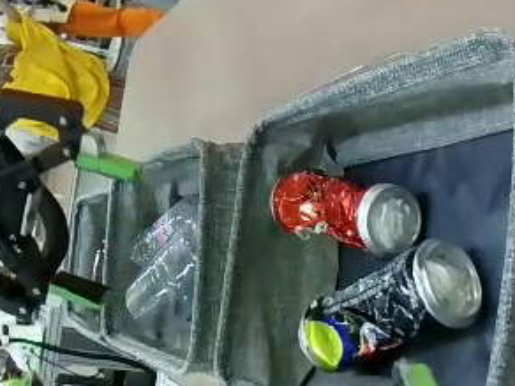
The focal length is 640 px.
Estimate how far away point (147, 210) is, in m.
0.845
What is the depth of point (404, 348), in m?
0.414
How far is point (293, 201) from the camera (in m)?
0.480
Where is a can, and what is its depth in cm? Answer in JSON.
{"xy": [431, 284], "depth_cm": 35.6}
